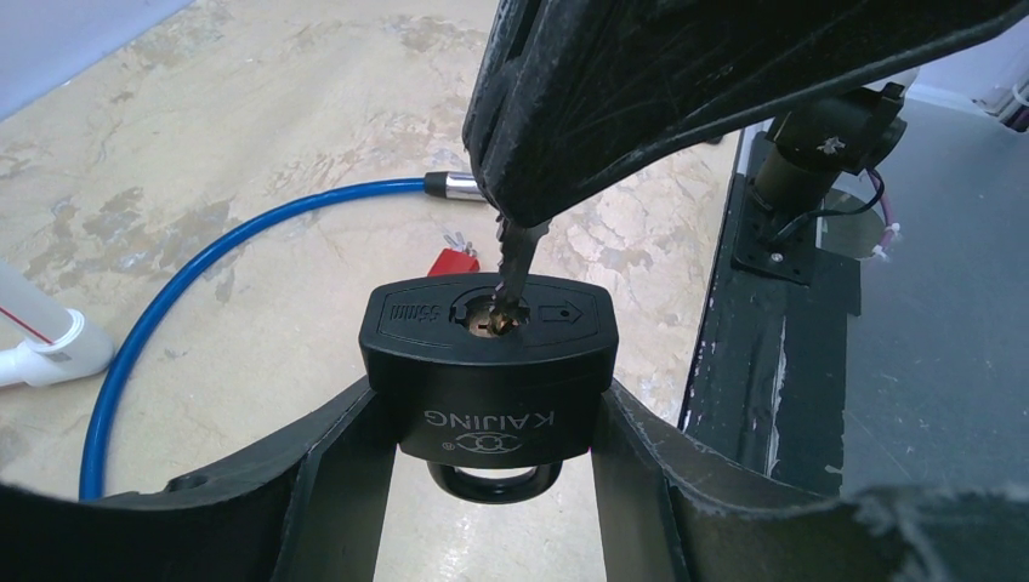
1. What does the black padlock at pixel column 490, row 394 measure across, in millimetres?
~52 mm.
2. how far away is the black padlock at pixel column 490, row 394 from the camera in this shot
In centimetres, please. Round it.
~11 cm.
